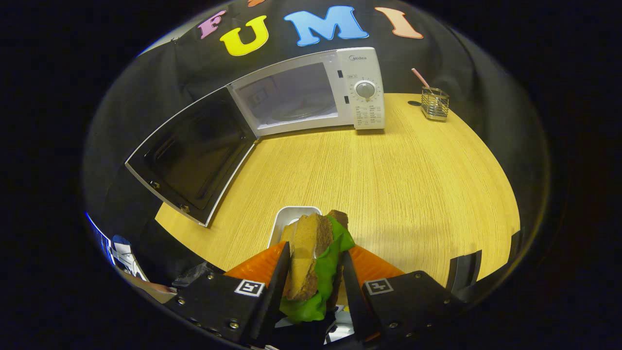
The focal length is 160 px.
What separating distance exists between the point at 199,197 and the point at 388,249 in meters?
0.382

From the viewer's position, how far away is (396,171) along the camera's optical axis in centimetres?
27.7

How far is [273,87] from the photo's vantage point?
1.140 ft

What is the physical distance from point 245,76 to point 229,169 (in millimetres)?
288

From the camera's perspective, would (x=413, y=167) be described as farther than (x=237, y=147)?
No

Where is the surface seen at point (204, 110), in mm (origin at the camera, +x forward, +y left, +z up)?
(273, 262, 193)

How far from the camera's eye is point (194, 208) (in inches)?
10.56

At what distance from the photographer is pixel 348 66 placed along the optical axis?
0.232 meters

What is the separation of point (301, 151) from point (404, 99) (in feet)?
1.648

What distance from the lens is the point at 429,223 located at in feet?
0.627

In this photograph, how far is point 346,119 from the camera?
0.382 meters

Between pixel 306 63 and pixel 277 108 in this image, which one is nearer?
pixel 306 63

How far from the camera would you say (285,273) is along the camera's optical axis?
96mm

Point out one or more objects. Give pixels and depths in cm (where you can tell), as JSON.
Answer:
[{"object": "white tray", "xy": [287, 219], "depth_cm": 24.4}, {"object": "striped straw", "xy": [420, 78]}, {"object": "wooden table", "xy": [413, 184], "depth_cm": 24.6}]

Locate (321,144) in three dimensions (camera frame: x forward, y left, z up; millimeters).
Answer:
(394, -17, 106)

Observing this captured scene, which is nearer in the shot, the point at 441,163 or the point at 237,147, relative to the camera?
the point at 441,163

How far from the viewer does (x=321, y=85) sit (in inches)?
13.13

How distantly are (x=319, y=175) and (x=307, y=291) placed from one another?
260mm
